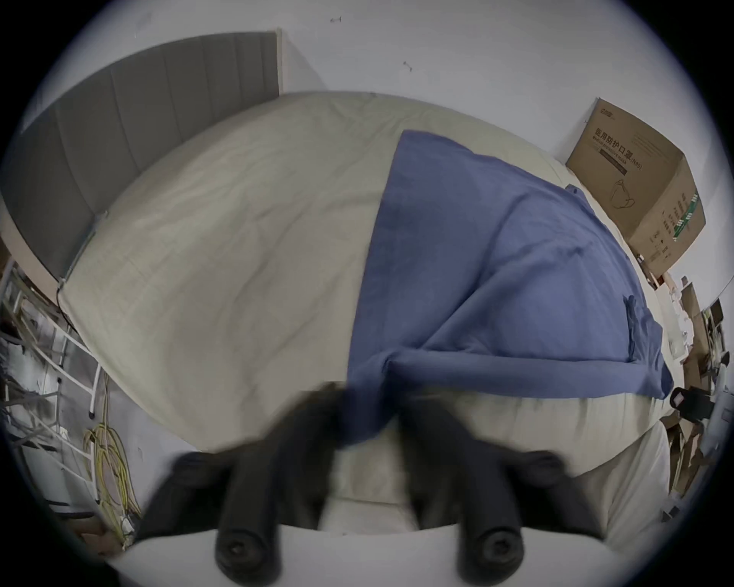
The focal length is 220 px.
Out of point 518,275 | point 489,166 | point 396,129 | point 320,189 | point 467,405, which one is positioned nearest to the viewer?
point 467,405

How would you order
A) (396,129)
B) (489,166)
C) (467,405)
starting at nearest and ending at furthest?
(467,405) → (489,166) → (396,129)

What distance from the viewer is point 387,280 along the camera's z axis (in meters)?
0.162

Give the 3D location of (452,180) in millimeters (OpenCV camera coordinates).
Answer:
(117, -157, 259)

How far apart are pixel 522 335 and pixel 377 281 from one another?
4.93 inches

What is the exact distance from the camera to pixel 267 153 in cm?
27.2

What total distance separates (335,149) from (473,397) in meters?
0.351

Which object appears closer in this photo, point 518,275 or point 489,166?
point 518,275

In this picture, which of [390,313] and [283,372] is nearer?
[283,372]

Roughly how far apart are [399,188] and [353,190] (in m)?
0.054

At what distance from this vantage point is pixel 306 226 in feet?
0.607

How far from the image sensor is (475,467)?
4.5cm

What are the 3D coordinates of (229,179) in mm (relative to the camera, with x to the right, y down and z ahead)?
(-187, -157, 230)

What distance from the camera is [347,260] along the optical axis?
16.9 cm

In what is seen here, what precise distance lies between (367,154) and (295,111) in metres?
0.390

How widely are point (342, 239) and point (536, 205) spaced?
0.328m

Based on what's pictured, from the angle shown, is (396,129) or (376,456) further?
(396,129)

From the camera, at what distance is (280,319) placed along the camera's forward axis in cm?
13.7

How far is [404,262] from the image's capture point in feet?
0.566

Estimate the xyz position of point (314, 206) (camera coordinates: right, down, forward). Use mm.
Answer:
(-52, -88, 202)

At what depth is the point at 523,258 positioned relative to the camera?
0.593ft

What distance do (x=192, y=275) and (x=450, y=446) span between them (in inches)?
8.21

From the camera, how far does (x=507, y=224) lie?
22.0 centimetres
